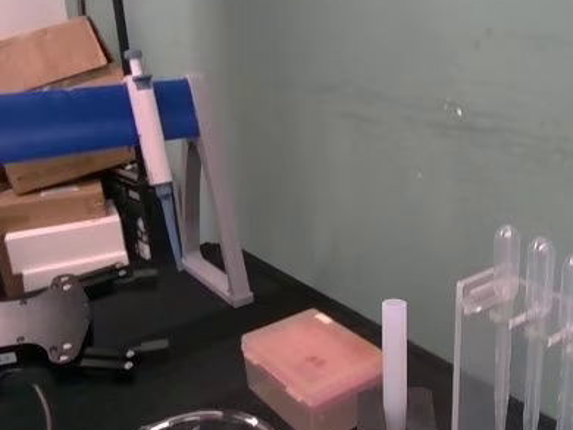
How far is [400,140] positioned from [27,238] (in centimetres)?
121.7

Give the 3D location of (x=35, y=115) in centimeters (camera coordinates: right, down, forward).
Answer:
(-24.9, -10.1, 61.1)

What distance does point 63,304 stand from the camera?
17.81 inches

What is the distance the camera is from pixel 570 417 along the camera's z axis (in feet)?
0.93

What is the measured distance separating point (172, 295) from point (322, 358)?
32.0 cm

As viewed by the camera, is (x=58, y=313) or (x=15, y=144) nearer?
(x=58, y=313)

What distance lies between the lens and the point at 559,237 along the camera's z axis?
723 millimetres

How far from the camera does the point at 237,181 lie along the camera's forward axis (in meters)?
1.51

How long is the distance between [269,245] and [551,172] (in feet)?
2.75

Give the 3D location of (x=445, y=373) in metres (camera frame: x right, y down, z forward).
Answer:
(0.155, 0.155, 0.552)

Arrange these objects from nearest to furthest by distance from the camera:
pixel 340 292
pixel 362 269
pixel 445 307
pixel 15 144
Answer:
pixel 15 144, pixel 445 307, pixel 362 269, pixel 340 292

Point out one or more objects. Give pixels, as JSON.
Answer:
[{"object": "rod", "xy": [393, 376]}]

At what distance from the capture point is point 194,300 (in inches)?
29.64

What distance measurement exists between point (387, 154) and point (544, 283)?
72.0 centimetres

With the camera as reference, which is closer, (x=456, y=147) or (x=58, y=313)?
(x=58, y=313)

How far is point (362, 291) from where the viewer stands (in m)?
1.15

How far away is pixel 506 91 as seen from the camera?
0.74 metres

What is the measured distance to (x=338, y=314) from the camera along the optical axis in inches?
26.67
